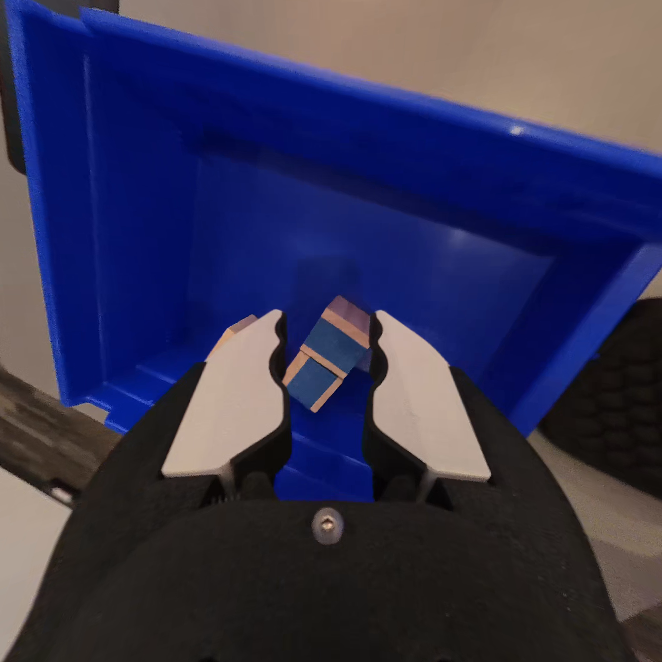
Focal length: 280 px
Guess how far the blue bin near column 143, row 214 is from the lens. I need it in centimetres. 18.7 centimetres
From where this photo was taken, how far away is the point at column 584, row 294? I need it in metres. 0.148 metres
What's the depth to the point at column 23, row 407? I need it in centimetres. 180.6 centimetres
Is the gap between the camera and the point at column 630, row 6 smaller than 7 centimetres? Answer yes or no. no
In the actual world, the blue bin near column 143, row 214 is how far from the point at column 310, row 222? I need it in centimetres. 11.3 centimetres
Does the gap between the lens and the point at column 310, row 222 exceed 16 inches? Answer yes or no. no
